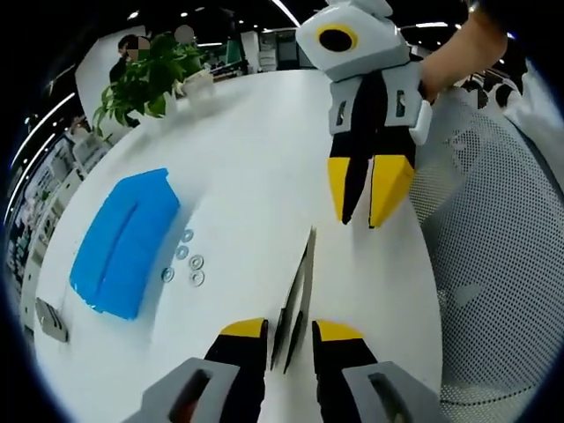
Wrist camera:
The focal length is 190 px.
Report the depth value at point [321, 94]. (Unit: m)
It's 0.454 m away.
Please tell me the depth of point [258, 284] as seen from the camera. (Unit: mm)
The camera is 141 mm from point [258, 284].
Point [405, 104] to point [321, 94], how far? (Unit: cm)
Straight line: 49.7 cm.
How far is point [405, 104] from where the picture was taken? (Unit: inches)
It's roughly 3.2 in from the lens.
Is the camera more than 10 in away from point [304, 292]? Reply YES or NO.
NO.
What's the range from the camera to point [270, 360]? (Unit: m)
0.106 m from the camera.
